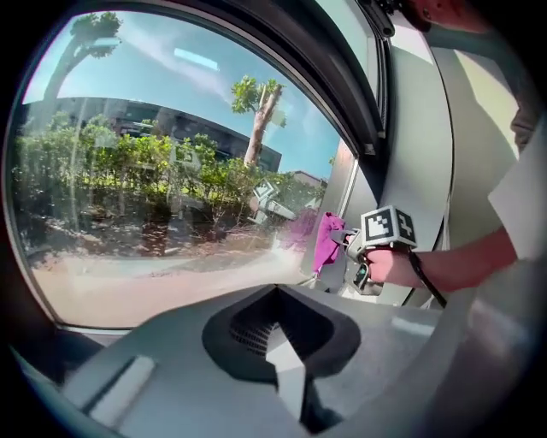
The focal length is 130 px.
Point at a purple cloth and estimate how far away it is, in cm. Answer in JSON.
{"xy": [326, 254], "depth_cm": 33.2}
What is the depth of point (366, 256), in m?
0.201
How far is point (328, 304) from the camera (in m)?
0.066
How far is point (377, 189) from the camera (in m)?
0.407
